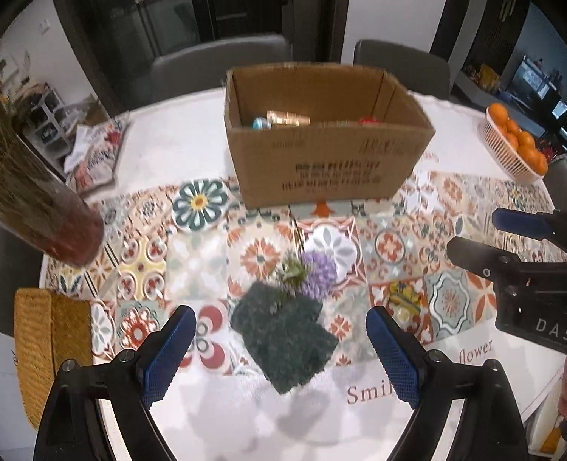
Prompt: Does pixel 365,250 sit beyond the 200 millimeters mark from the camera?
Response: Yep

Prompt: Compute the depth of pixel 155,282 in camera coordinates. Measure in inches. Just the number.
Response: 11.4

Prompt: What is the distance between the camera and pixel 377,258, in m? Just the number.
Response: 0.304

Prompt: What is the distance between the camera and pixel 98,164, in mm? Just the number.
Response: 336

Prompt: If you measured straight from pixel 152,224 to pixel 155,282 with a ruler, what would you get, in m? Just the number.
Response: 0.096

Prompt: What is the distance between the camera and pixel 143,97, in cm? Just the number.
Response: 123.0

